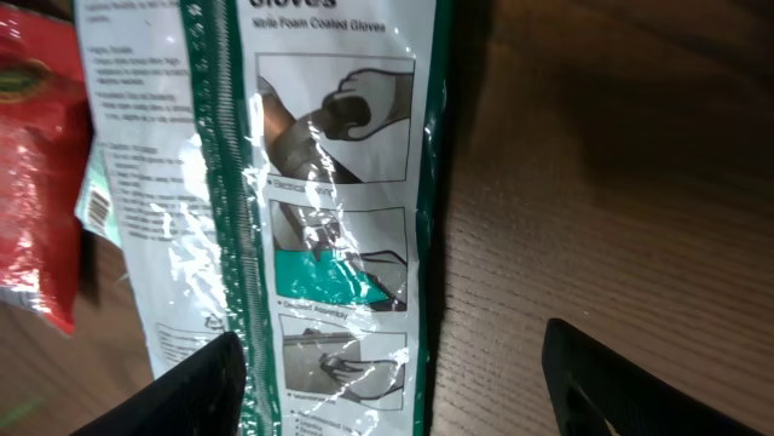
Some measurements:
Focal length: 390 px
1. The red snack packet at pixel (44, 108), left or right of the fingertips, and how much? Don't use digits.
sixteen centimetres left
2. If I want the jaws centered on the red snack packet at pixel (44, 108) vertically in the wrist view, how far up or down do I go? Don't use digits.
four centimetres up
3. How far in the gripper's pointing direction does the red snack packet at pixel (44, 108) lie beyond the fingertips? Don't use digits.
eleven centimetres
